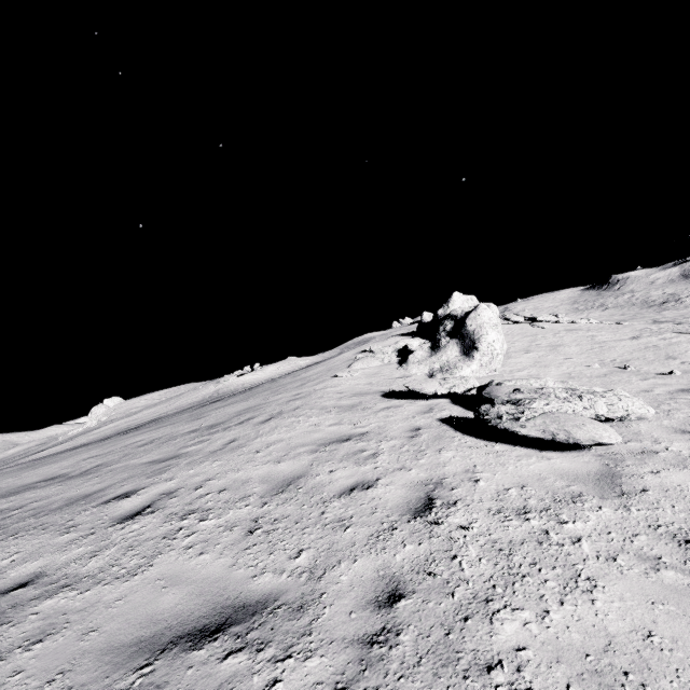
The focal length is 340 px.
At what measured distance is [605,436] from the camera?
15.0ft

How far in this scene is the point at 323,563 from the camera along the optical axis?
3.24m

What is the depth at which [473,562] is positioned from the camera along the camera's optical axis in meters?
2.92

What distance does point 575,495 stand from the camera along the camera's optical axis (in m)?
3.86

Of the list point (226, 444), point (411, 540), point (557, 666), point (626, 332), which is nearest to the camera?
point (557, 666)

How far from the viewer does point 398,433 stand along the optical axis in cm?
653

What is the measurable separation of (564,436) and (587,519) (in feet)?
5.31

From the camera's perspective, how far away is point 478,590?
2611 mm

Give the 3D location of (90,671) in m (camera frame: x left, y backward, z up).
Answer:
(1.79, -2.42, -2.29)

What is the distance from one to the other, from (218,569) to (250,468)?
2487 mm

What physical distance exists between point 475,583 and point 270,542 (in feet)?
7.01

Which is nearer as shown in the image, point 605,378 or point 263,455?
point 263,455

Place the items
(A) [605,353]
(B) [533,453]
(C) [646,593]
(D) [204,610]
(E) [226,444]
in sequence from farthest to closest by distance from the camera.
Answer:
(A) [605,353] → (E) [226,444] → (B) [533,453] → (D) [204,610] → (C) [646,593]

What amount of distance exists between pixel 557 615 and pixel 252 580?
2.46 metres

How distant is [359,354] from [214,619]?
15.9 metres

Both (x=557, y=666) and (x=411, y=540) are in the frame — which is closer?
(x=557, y=666)

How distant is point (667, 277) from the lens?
72375mm

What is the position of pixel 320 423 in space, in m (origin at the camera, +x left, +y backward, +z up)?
(0.56, -8.03, -1.82)

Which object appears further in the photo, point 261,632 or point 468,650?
point 261,632

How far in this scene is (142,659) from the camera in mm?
2451

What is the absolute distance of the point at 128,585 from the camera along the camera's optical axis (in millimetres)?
3416

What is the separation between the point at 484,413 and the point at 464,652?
14.1 feet

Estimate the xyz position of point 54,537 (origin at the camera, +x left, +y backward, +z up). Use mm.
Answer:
(4060, -4820, -2689)
